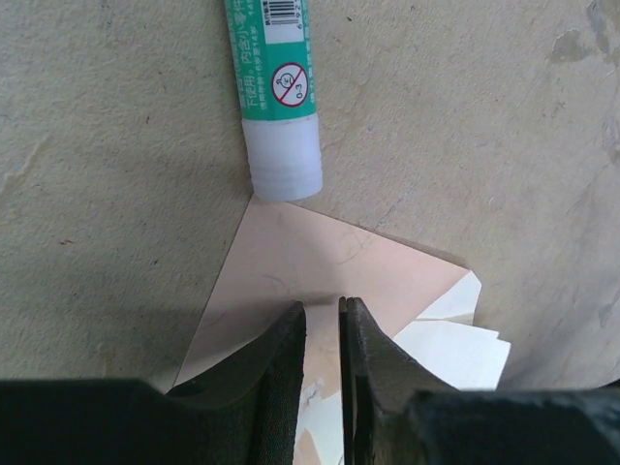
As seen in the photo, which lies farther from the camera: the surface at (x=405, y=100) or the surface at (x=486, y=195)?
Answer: The surface at (x=486, y=195).
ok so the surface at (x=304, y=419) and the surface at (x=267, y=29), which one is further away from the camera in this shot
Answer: The surface at (x=304, y=419).
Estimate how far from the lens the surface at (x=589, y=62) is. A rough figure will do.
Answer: 19 centimetres.
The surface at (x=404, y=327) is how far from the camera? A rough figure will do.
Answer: 19 centimetres.
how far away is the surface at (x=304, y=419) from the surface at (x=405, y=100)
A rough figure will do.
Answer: 13 centimetres.
